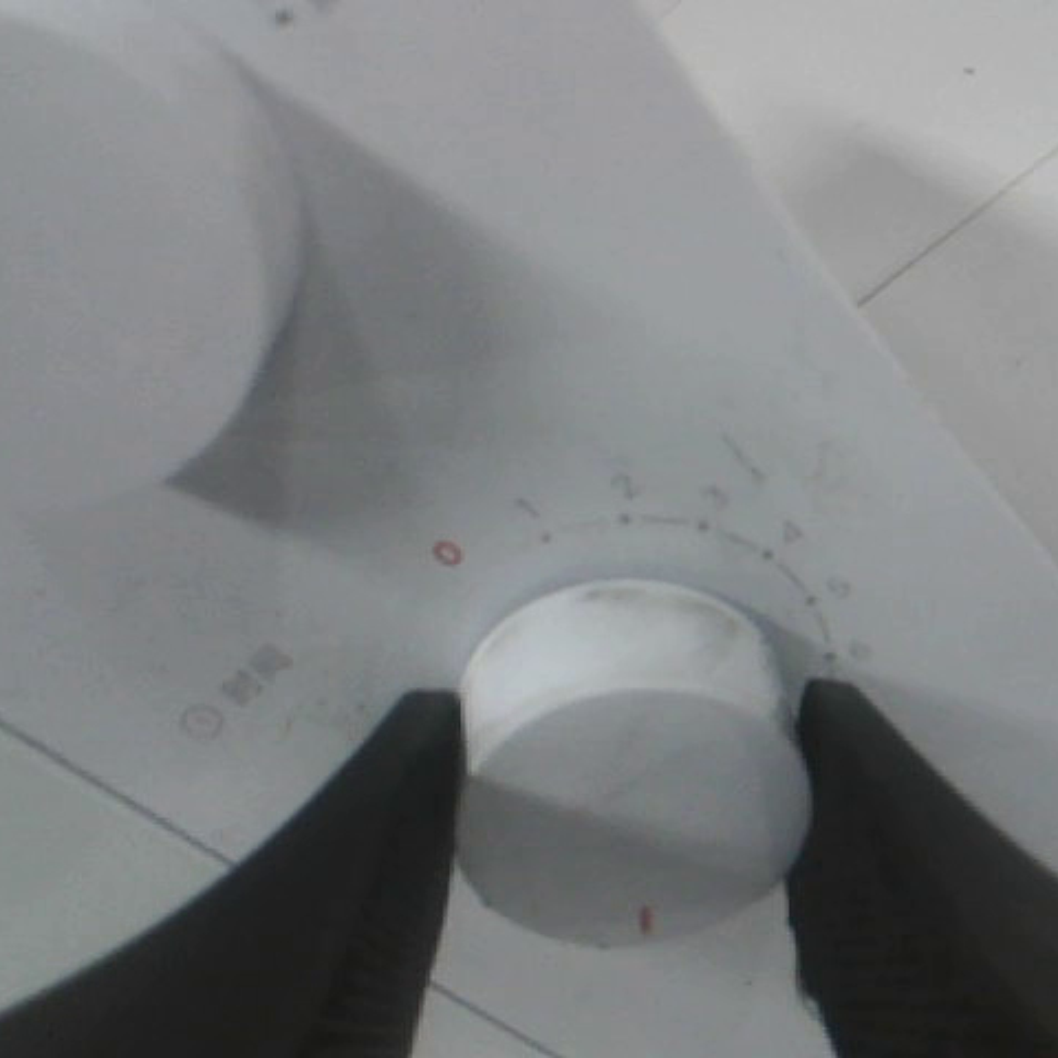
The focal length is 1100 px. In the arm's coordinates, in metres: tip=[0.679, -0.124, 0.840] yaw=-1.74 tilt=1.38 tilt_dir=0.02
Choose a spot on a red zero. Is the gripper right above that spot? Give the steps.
Red zero: at (446, 554)
Where the gripper would land: (613, 773)
Error right in the picture ≈ 0.007 m (measured in the arm's xy plane; from this camera angle, the point appears left of the landing spot)
Error up in the picture ≈ 0.004 m
Picture right, in the arm's axes = (cos(yaw), sin(yaw)) = (cos(-1.74), sin(-1.74)) = (-0.168, -0.986)
Picture up, in the arm's axes = (-sin(yaw), cos(yaw)) = (0.986, -0.168)
Move = error right × picture right + error up × picture up = 0.007 × (-0.168, -0.986) + 0.004 × (0.986, -0.168) = (0.003, -0.008) m
Target = tip + move = (0.679, -0.124) + (0.003, -0.008) = (0.682, -0.132) m
Distance to move = √(0.003² + (-0.008)²) = 0.009 m
Lined up (within 0.02 m)? 0.009 < 0.02, so yes
